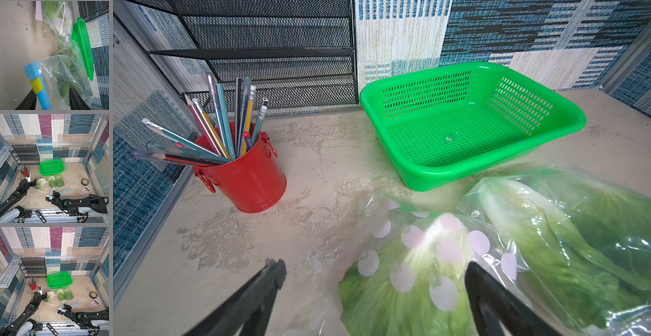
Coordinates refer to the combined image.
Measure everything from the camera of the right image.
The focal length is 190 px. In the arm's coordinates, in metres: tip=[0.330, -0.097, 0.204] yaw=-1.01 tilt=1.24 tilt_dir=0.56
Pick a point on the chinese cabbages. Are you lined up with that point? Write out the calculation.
Chinese cabbages: pixel (404, 287)
Going straight down, the gripper lands at: (372, 309)
Gap right in the image ≈ 0.029 m
Gap up in the image ≈ 0.012 m
Image right, in the arm's axes = (cos(yaw), sin(yaw)) = (cos(-1.01), sin(-1.01)) = (0.532, -0.847)
Image up, in the arm's axes = (-sin(yaw), cos(yaw)) = (0.847, 0.532)
Move = gap right · image right + gap up · image up = 0.029 · (0.532, -0.847) + 0.012 · (0.847, 0.532) = (0.026, -0.018) m
Goal = tip + move = (0.330, -0.097) + (0.026, -0.018) = (0.356, -0.115) m
Length of the move = √(0.026² + (-0.018)²) = 0.032 m
Lined up (within 0.02 m)? 0.032 ≥ 0.02, so no
